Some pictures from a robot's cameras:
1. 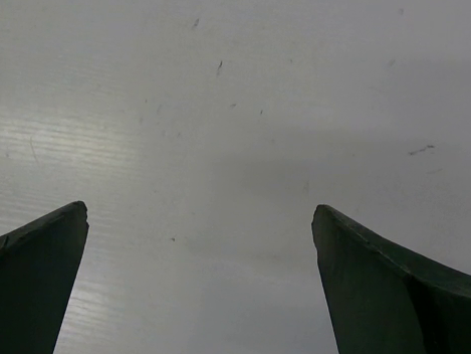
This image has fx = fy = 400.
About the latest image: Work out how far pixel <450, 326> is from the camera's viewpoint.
6.5 cm
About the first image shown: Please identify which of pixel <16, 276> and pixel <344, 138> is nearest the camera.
pixel <16, 276>
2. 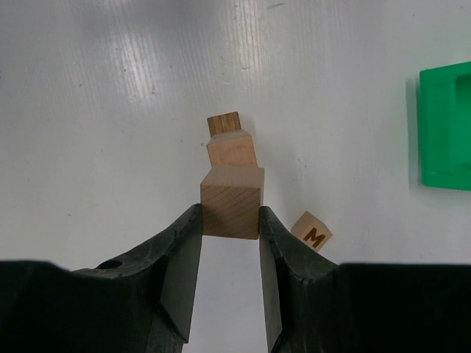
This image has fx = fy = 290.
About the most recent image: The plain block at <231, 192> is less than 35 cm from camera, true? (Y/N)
Y
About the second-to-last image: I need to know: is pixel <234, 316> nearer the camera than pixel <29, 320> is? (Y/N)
N
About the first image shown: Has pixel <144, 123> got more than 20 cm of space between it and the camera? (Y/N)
Y
